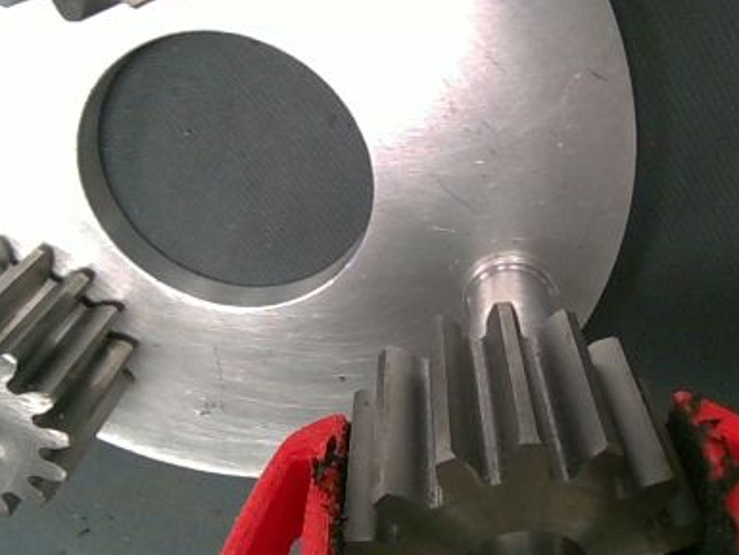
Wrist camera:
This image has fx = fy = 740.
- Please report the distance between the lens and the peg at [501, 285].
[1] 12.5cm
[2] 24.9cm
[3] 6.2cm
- [1]
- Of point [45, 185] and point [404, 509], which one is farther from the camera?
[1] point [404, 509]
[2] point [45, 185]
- [2]
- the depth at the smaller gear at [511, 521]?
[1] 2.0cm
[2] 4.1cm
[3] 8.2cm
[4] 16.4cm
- [3]
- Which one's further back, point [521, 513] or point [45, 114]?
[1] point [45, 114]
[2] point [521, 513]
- [1]
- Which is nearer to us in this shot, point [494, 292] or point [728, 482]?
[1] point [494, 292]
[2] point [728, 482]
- [2]
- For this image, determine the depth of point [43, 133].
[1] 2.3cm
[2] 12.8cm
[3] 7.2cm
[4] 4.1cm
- [2]
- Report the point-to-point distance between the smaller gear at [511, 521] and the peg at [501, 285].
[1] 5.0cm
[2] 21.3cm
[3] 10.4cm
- [1]
